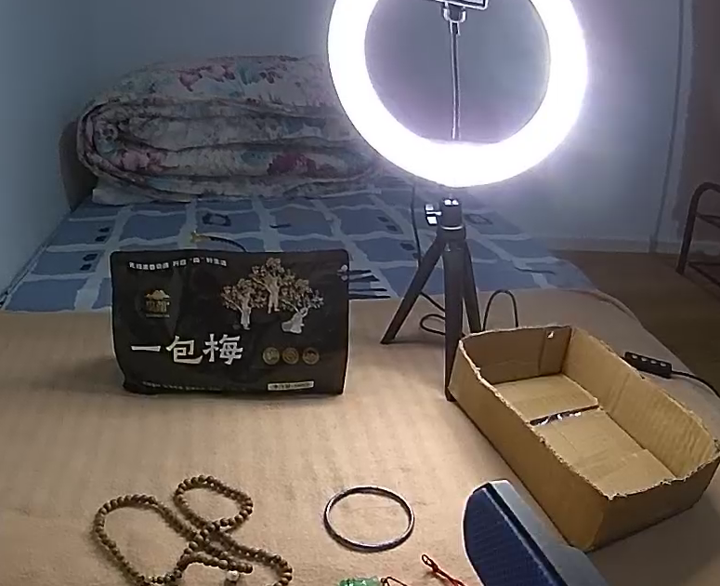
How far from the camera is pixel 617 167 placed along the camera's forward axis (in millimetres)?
2080

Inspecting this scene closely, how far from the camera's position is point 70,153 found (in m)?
1.195

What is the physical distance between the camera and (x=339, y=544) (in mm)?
400

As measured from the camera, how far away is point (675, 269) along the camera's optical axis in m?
2.090

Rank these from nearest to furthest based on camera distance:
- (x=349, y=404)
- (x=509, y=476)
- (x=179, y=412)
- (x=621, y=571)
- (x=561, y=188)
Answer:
1. (x=621, y=571)
2. (x=509, y=476)
3. (x=179, y=412)
4. (x=349, y=404)
5. (x=561, y=188)

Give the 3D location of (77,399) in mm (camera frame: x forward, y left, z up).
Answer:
(524, 284, -109)

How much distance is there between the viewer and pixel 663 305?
1.747 meters

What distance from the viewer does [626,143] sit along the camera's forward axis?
2.048 metres

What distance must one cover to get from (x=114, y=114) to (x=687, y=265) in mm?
2183

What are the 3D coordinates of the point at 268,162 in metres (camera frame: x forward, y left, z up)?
(1.296, 0.204, 0.304)

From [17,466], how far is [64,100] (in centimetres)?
101.8

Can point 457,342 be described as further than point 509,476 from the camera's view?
Yes

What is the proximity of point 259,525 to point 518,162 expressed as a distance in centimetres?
42.2

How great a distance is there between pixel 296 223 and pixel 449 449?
0.725 m

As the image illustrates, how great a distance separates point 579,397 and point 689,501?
190 mm

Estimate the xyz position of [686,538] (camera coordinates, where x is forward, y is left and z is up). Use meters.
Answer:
(0.414, -0.303, -0.203)

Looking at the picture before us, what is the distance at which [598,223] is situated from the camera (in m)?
2.163

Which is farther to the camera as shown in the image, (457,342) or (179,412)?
(457,342)

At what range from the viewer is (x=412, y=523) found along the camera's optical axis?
0.423m

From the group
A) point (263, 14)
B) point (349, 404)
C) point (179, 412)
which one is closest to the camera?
point (179, 412)

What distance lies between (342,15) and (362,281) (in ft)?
1.548

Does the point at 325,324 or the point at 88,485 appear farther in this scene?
the point at 325,324

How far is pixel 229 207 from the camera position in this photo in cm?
123.7
